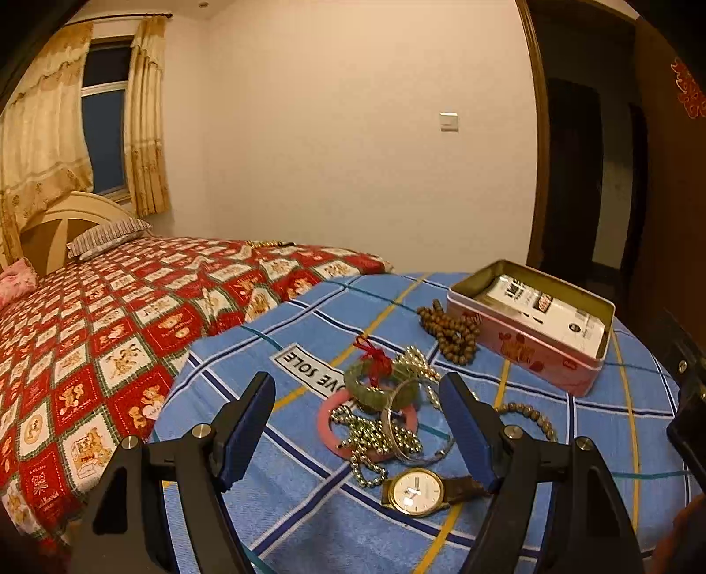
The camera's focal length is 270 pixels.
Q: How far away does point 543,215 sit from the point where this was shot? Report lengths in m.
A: The camera is 1.010 m from point 543,215.
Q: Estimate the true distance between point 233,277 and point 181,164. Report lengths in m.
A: Approximately 1.958 m.
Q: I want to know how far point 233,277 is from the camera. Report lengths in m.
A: It's 0.450 m away.
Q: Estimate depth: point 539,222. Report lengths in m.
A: About 1.035 m from the camera.
